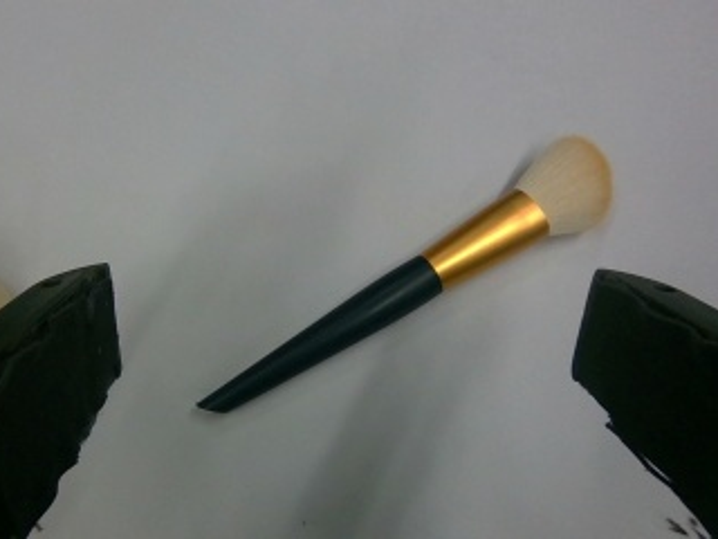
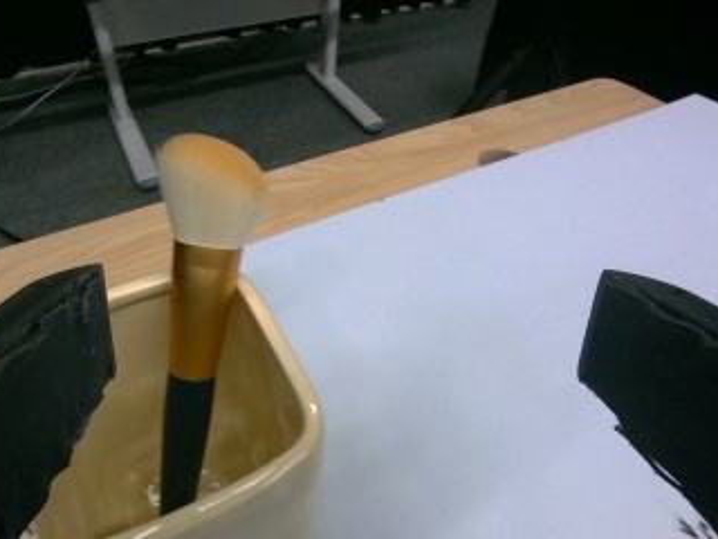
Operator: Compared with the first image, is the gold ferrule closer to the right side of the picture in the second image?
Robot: no
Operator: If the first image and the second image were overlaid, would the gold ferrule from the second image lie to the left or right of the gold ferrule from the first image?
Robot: left
